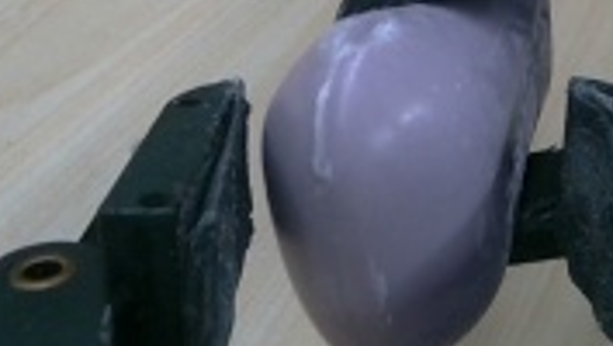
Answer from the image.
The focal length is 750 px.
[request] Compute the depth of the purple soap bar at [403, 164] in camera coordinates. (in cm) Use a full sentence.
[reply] The distance from the camera to the purple soap bar at [403, 164] is 9.1 centimetres.
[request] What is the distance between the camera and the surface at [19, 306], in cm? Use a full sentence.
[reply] The z-distance from the camera to the surface at [19, 306] is 6.7 centimetres.
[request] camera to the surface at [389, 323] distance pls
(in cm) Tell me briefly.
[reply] The scene depth at the surface at [389, 323] is 9.5 centimetres.
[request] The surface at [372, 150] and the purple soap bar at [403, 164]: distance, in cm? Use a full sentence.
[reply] The vector from the surface at [372, 150] to the purple soap bar at [403, 164] has a length of 0.4 centimetres.
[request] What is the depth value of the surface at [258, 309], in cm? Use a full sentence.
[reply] The surface at [258, 309] lies at roughly 22.7 centimetres from the camera.
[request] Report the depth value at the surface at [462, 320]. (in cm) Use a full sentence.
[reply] The camera is separated from the surface at [462, 320] by 10.0 centimetres.
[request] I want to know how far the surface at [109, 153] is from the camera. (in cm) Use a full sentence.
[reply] From the lens, the surface at [109, 153] is about 24.6 centimetres away.
